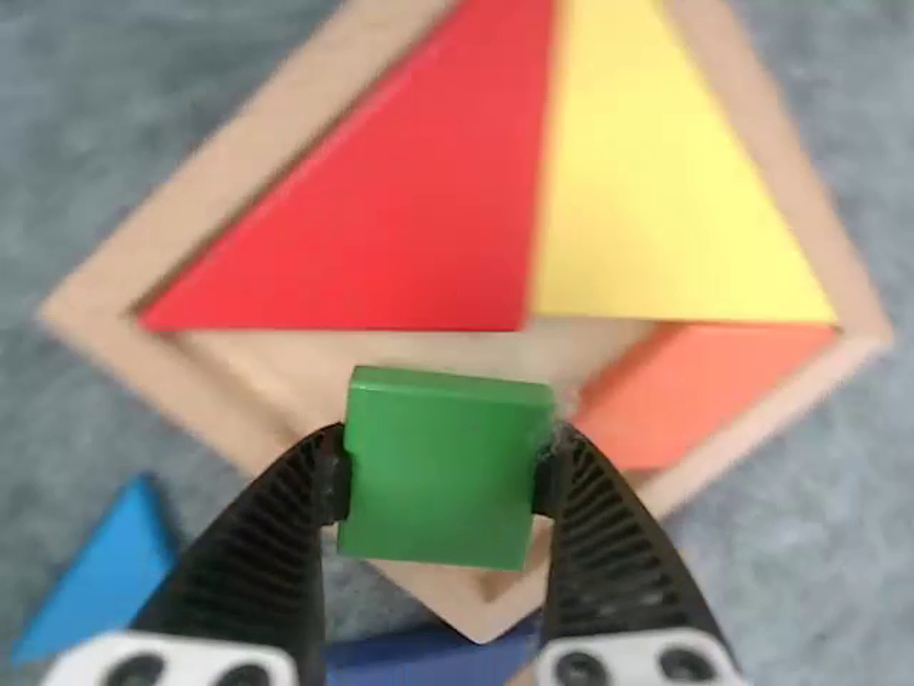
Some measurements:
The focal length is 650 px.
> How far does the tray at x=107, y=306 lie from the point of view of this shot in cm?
11.3 cm
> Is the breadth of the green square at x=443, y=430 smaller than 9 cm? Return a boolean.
true
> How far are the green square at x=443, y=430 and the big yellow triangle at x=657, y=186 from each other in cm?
6.3 cm
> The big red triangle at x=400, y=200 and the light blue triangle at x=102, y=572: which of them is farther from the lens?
the light blue triangle
